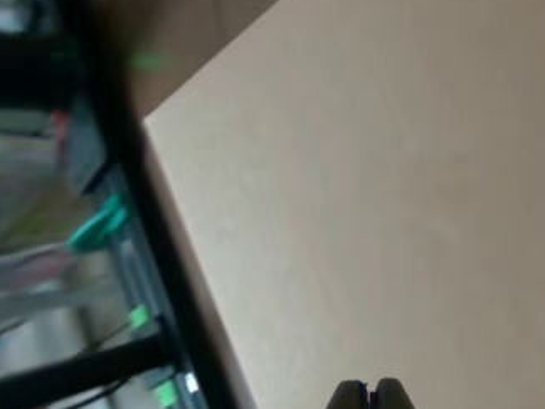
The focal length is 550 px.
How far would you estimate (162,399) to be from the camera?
0.44 metres

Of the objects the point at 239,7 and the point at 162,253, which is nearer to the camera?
the point at 239,7

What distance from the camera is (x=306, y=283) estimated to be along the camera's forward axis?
0.522ft

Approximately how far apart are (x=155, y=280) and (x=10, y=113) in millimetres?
179

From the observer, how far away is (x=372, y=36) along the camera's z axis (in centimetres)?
14.8

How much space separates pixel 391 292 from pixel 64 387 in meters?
0.31

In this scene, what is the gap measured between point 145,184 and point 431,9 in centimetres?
35.0

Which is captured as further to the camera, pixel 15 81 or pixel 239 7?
pixel 15 81

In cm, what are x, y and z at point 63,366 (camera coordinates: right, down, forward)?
(-13.8, 10.9, 39.2)

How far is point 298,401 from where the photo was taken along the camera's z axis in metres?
0.16

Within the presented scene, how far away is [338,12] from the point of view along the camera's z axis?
15.5 cm

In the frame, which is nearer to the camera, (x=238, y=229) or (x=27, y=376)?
(x=238, y=229)

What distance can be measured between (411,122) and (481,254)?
0.129 ft

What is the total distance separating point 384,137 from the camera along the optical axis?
0.14 meters

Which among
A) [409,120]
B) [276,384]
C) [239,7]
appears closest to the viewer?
[409,120]

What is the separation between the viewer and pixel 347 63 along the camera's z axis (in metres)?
0.15

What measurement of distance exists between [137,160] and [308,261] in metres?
0.33

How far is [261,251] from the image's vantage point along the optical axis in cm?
16.9

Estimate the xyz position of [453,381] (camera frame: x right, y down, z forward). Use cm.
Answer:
(4.6, 4.5, 13.2)

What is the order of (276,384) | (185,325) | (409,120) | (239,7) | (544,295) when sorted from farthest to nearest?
(185,325)
(239,7)
(276,384)
(409,120)
(544,295)

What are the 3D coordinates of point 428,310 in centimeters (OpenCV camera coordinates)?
(4.0, 2.7, 13.6)

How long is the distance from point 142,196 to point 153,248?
1.75 inches

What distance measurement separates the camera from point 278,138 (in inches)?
6.56
